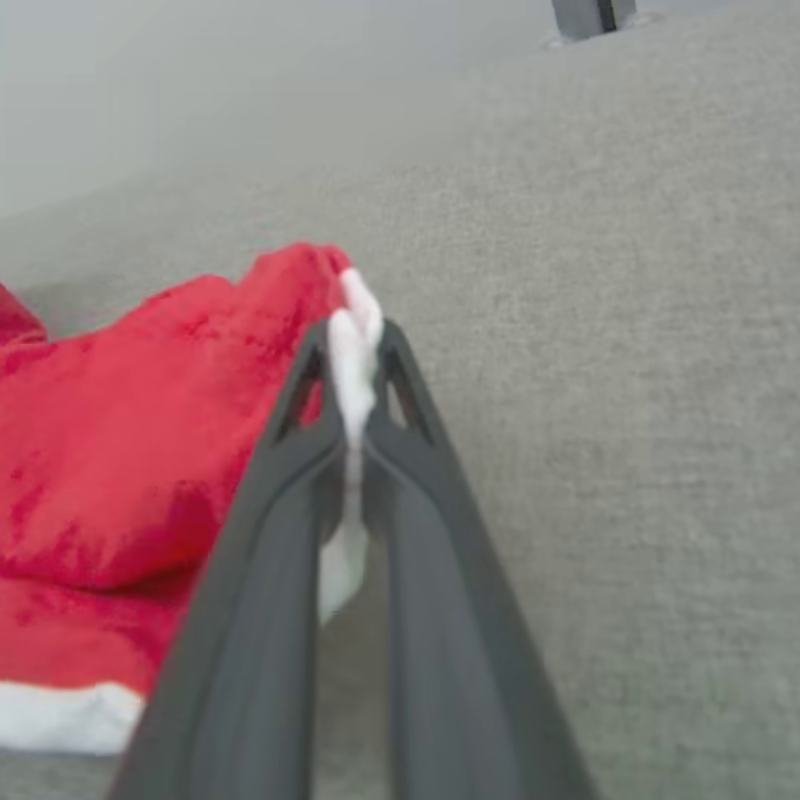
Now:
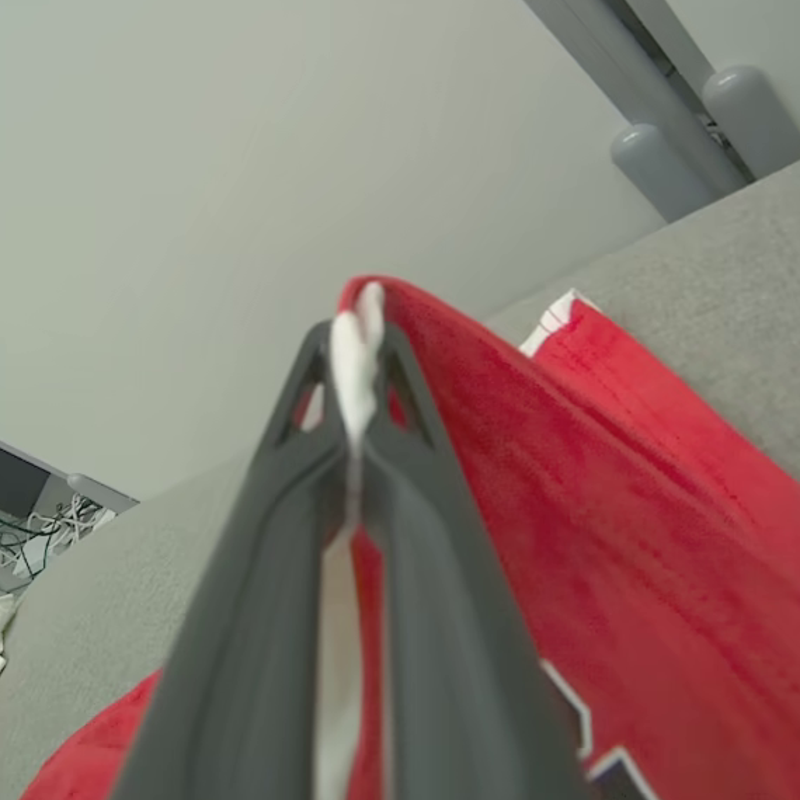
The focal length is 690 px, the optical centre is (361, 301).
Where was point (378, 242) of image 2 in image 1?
[316, 61]
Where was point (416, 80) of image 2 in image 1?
out of view
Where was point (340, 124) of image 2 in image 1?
out of view
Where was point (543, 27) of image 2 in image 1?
out of view
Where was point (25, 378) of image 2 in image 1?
out of view
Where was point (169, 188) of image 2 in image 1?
out of view
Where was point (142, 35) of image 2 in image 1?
out of view
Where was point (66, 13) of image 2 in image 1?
out of view
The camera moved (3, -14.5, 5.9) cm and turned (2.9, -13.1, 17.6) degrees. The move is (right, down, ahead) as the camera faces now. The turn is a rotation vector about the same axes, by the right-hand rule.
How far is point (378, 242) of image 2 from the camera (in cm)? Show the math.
In image 1: (316, 61)
Lens distortion: small
Corrected for the turn = (316, 61) rotated by (-2.9, 13.1, -17.6) degrees = (407, 100)
Parallax in y = 100 - 242 = -142 px
Pixels from centre = 100 - 301 = -201 px
Depth = (focal length * move down - pixels from centre * move ahead) / parallax = (690 * (-14.5) - (-201) * 5.9) / (-142) = (-10005 - (-1185.9)) / (-142) = -8819.1 / (-142) = 62.1 cm
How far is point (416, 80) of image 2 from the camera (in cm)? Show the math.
In image 1: out of view, so can't triangulate
Depth: about 50.6 cm
